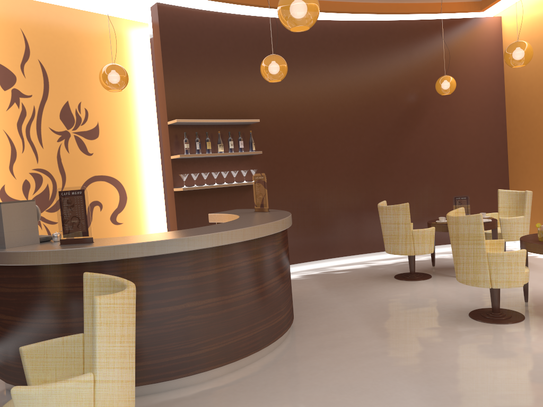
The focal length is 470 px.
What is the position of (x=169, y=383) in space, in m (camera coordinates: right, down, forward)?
(-0.73, 1.29, 3.38)

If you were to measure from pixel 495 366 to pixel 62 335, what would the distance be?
306 centimetres

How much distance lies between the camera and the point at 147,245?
3.21m

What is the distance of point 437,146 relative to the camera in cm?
774

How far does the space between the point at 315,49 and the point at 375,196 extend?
2.51 m

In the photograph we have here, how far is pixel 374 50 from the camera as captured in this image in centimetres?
748

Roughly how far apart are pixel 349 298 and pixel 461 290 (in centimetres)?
128

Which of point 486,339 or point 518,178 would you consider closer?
point 486,339

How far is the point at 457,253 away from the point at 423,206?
354 cm

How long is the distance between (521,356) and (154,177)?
16.7 feet

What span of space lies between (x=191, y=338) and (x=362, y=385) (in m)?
1.25

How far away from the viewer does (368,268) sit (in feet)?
22.8

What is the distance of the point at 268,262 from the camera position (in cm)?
391

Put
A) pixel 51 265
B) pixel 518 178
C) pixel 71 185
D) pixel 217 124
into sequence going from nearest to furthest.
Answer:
pixel 51 265
pixel 71 185
pixel 217 124
pixel 518 178

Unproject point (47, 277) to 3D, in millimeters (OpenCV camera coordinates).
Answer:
(-1550, 516, 3254)

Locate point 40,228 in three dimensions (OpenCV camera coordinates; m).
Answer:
(-2.79, 0.30, 5.67)

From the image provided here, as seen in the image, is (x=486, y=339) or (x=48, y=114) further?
(x=48, y=114)

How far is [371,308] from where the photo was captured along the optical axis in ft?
16.4

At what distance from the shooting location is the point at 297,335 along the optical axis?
4.33 m

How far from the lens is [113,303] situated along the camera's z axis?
212 cm

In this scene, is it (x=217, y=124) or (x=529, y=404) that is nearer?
(x=529, y=404)

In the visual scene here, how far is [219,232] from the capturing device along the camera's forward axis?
3.45 meters

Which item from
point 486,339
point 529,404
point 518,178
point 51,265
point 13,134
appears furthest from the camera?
point 518,178
